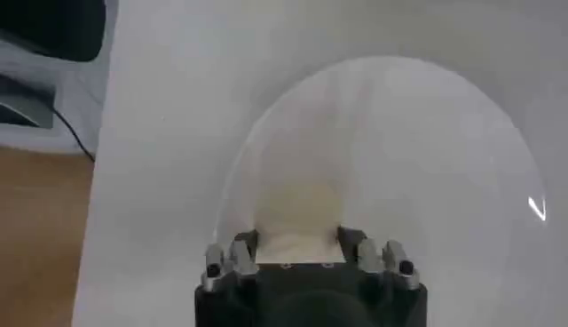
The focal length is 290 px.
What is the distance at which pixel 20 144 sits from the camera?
0.70 meters

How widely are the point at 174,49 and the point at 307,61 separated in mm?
117

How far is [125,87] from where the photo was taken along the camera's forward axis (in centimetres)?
23.6

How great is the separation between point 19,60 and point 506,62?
0.94 meters

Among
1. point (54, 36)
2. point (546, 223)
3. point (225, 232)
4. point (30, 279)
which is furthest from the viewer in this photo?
point (30, 279)

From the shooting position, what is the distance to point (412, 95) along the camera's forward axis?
10.44 inches

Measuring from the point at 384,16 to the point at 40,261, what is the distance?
3.307 feet

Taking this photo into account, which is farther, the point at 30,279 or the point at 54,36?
the point at 30,279

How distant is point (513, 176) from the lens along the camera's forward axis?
280mm

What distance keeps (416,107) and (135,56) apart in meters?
0.25

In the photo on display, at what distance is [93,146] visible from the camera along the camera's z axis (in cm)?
73.0

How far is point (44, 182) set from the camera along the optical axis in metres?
0.79

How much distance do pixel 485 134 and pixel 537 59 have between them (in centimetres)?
13.1

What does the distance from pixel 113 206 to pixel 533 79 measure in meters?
0.44

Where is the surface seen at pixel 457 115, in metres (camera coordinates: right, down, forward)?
(0.164, -0.049, 0.274)

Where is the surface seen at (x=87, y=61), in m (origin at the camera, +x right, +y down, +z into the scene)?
(-0.484, -0.258, 0.697)

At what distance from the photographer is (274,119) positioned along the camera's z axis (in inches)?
9.25

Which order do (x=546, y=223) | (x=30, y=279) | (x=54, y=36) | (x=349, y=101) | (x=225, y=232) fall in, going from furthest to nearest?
(x=30, y=279) → (x=54, y=36) → (x=546, y=223) → (x=349, y=101) → (x=225, y=232)

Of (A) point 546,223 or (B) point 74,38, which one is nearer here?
(A) point 546,223

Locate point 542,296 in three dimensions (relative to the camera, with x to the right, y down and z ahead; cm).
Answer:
(26.6, 13.3, 29.7)

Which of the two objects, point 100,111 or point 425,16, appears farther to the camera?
point 100,111

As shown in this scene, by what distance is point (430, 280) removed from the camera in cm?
27.1

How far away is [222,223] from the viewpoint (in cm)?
22.6
